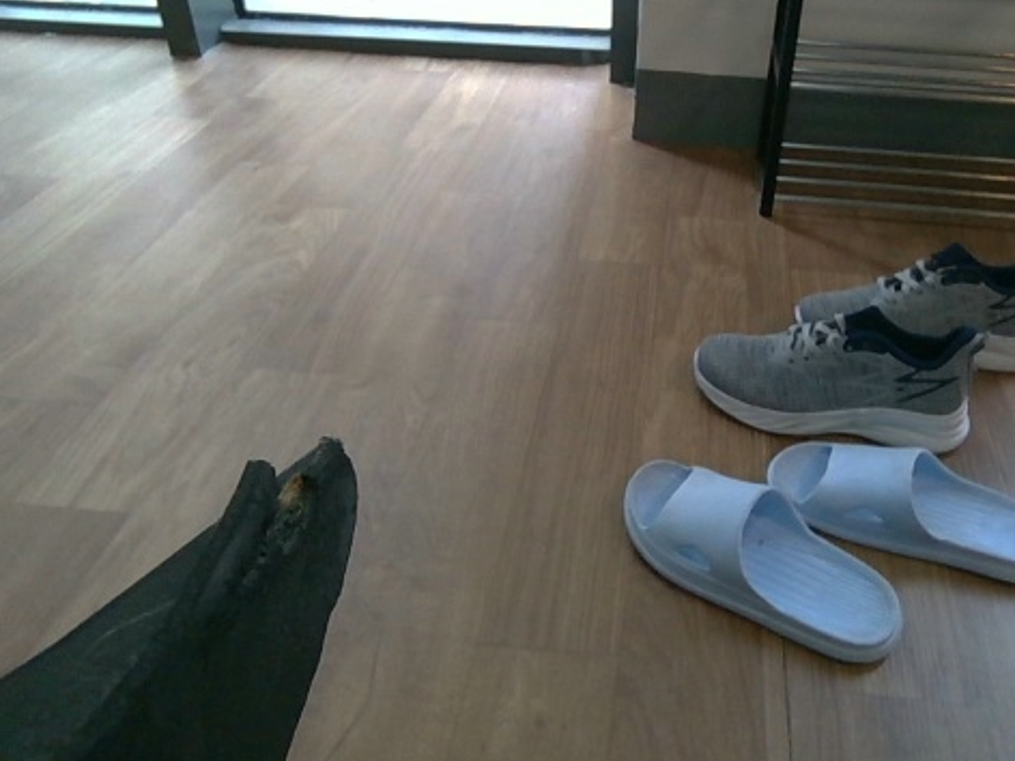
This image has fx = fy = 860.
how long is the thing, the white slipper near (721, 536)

approximately 22.7 centimetres

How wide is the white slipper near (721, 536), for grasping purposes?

approximately 9.2 centimetres

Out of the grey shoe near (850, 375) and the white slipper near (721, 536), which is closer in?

the white slipper

